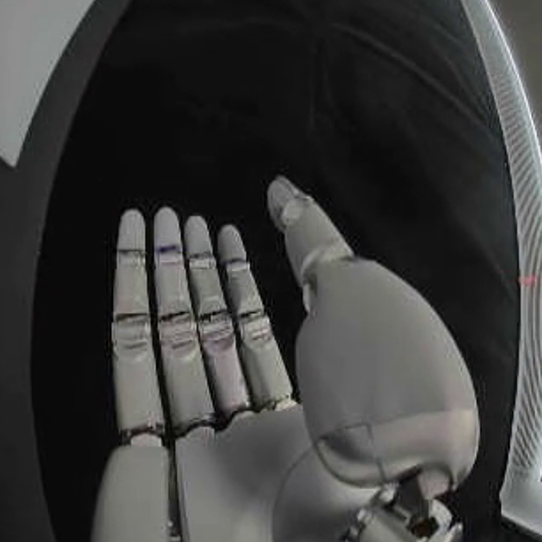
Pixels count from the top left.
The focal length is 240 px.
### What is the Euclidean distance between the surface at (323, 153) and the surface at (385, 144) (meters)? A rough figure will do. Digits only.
0.27

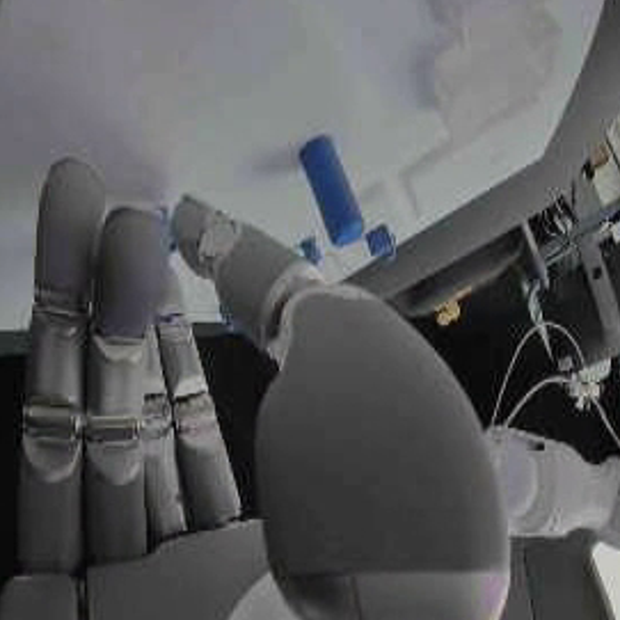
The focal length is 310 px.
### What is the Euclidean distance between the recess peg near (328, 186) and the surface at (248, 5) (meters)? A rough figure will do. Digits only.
0.06

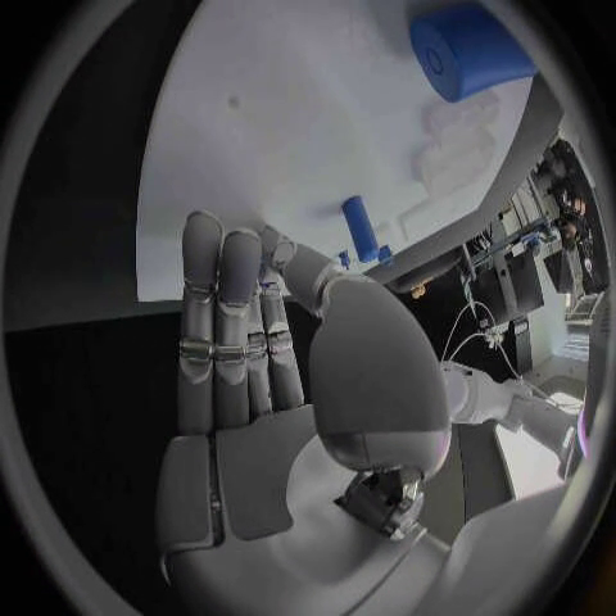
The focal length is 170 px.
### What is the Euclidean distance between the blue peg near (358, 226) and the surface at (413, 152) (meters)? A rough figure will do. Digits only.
0.07

